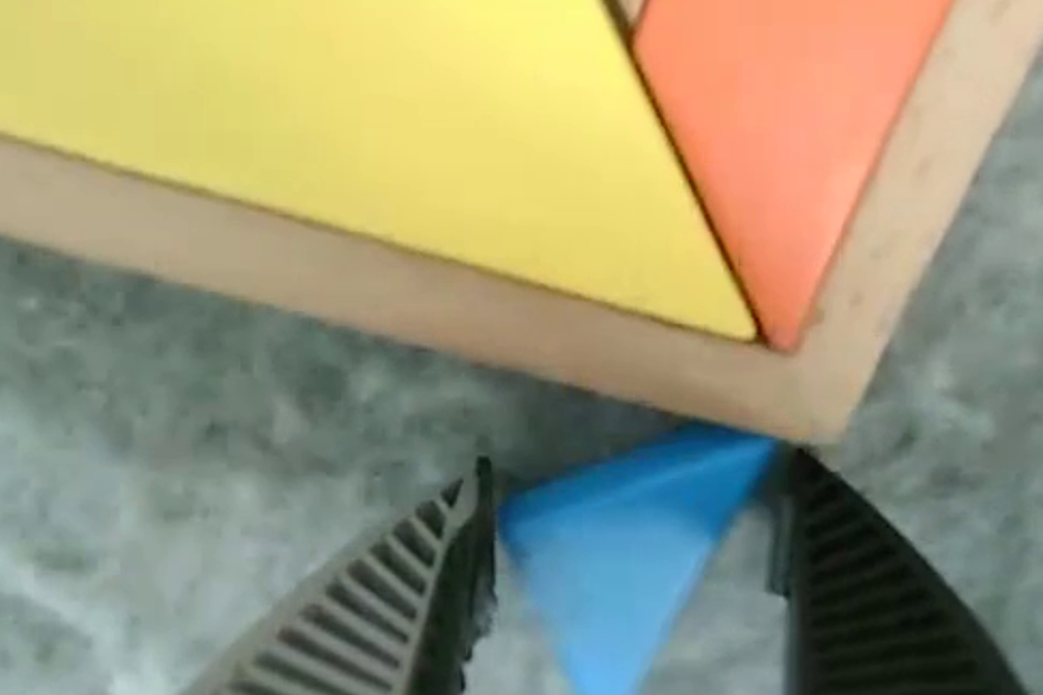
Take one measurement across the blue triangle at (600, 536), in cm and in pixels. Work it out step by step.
True size ≈ 2.3 cm
Edge pixels: (523, 491), (692, 590)
Size in the image = √((692 - 523)² + (590 - 491)²) = 196 px
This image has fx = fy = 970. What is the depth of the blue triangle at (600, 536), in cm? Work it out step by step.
Depth = focal length × true size / size in the image = 970 × 2.3 / 196 = 11.4 cm
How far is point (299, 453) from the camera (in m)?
0.114
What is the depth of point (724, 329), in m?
0.099
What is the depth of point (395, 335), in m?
0.097
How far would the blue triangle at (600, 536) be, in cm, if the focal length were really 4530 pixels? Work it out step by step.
Depth = focal length × true size / size in the image = 4530 × 2.3 / 196 = 53.2 cm
